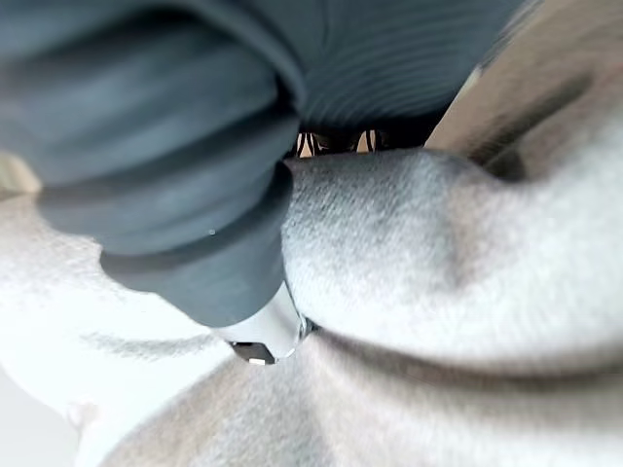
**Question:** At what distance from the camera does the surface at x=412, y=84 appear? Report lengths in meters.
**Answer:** 0.071 m

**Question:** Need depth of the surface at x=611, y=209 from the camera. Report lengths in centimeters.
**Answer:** 6.1 cm

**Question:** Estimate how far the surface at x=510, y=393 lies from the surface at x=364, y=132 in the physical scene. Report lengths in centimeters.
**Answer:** 8.0 cm

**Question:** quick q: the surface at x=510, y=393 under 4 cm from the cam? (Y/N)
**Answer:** N

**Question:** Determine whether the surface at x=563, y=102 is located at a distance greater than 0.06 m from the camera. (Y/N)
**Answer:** Y

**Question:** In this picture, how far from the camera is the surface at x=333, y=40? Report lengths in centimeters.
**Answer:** 5.4 cm

